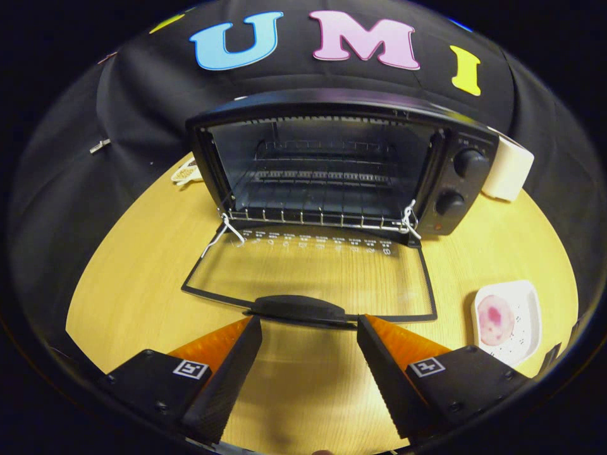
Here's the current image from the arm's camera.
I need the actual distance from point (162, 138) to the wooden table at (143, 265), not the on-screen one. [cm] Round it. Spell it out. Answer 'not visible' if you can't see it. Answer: Sixty-two centimetres.
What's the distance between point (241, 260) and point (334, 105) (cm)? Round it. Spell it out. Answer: Twenty-three centimetres.
